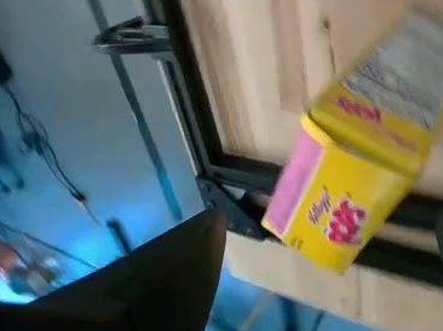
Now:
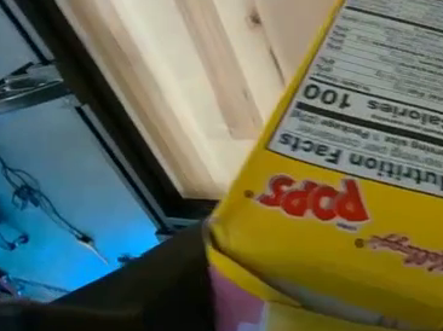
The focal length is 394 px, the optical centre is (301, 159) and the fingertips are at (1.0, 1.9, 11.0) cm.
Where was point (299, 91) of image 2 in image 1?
[360, 65]
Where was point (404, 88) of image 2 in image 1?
[418, 78]
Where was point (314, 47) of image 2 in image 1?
[366, 49]
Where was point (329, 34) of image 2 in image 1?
[382, 41]
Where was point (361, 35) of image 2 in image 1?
[400, 45]
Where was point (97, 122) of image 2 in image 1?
[180, 75]
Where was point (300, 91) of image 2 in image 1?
[361, 65]
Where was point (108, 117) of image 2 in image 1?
[188, 74]
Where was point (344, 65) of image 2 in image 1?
[387, 58]
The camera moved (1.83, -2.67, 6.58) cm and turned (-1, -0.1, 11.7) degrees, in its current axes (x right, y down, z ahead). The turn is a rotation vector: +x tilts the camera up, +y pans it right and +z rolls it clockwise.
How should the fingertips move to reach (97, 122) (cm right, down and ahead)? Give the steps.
In image 1: (180, 75)
Lens distortion: small
With the camera's turn undone = (180, 75) rotated by (1, 0.1, -11.7) degrees = (165, 94)
Shift in x = 165 − 97 = 68 px
Pixels from centre = 165 − 301 = -136 px
Depth = (focal length × move right − pixels from centre × move ahead) ÷ shift = (394 × 1.83 − (-136) × 6.58) ÷ 68 = (721.02 − (-894.88)) ÷ 68 = 1615.9 ÷ 68 = 23.8 cm
Right of the camera = (x − centre x) × depth ÷ focal length = (97 − 301) × 23.8 ÷ 394 = -12.3 cm
Down from the camera = (y − centre y) × depth ÷ focal length = (122 − 159) × 23.8 ÷ 394 = -2.2 cm
Offset = (right, down, depth) − fingertips = (-12.3, -2.2, 23.8) − (1.0, 1.9, 11.0) = (-13.3, -4.1, 12.8) cm
If I closed now, would that point be between the fingertips? no
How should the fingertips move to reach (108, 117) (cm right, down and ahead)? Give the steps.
In image 1: (188, 74)
Lens distortion: small
With the camera's turn undone = (188, 74) rotated by (1, 0.1, -11.7) degrees = (173, 92)
Shift in x = 173 − 108 = 65 px
Pixels from centre = 173 − 301 = -128 px
Depth = (focal length × move right − pixels from centre × move ahead) ÷ shift = (394 × 1.83 − (-128) × 6.58) ÷ 65 = (721.02 − (-842.24)) ÷ 65 = 1563.26 ÷ 65 = 24.1 cm
Right of the camera ≈ -11.9 cm
Down from the camera ≈ -2.5 cm
Offset = (right, down, depth) − fingertips = (-11.9, -2.5, 24.1) − (1.0, 1.9, 11.0) = (-12.9, -4.4, 13.1) cm
If I closed now, would that point be between the fingertips? no
